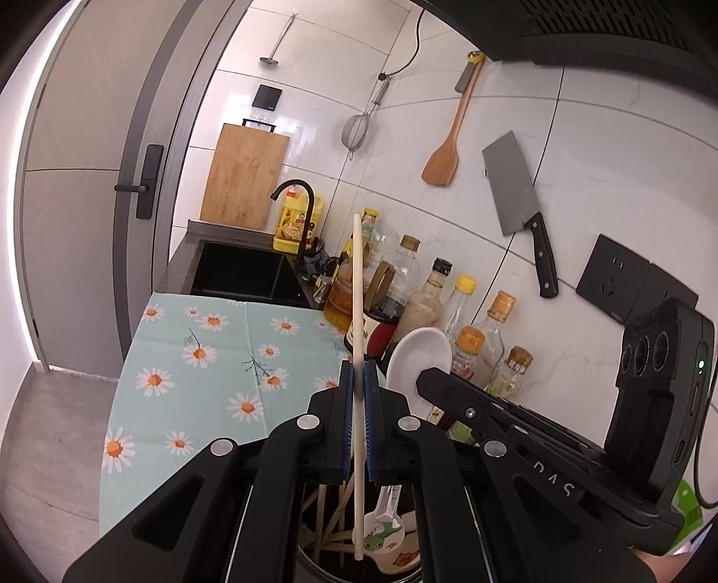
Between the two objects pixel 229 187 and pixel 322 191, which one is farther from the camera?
pixel 322 191

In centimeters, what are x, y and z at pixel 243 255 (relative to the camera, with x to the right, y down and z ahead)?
(-41.5, -15.7, 91.4)

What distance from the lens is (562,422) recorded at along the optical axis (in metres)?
0.275

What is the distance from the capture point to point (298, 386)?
42.5 cm

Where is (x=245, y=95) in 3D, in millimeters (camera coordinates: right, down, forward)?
(-397, -703, 700)

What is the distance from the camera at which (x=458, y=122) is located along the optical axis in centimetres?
48.0

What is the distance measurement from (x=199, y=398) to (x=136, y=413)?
3.90 inches

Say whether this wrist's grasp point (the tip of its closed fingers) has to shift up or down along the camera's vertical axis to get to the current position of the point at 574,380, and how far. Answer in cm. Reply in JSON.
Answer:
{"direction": "down", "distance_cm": 7.1}

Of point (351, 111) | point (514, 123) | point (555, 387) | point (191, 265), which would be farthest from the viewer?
point (351, 111)

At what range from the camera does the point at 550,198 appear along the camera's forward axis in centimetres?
32.3

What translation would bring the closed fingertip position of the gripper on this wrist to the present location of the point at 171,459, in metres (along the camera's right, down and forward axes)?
(-0.215, 0.147, 0.091)

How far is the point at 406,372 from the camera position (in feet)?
0.494

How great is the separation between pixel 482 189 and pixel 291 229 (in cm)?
70.5

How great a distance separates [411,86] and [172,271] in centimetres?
85.9

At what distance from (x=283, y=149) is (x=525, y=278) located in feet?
2.863

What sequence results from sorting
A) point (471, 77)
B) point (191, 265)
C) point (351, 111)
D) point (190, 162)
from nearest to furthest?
point (471, 77) < point (191, 265) < point (190, 162) < point (351, 111)

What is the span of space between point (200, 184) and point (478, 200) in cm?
88.7

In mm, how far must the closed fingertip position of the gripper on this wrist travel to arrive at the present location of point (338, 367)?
391

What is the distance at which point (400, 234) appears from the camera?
64.2 cm

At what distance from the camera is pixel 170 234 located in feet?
2.765

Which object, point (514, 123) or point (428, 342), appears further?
point (514, 123)

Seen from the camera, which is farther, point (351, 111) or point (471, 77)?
point (351, 111)

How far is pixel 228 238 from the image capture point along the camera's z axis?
907mm

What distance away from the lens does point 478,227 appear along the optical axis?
0.446 metres

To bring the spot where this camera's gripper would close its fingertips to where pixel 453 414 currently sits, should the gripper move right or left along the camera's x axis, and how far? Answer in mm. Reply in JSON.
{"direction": "right", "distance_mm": 47}

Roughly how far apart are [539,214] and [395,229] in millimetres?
379

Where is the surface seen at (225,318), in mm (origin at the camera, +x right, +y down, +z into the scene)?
(-273, 36, 511)
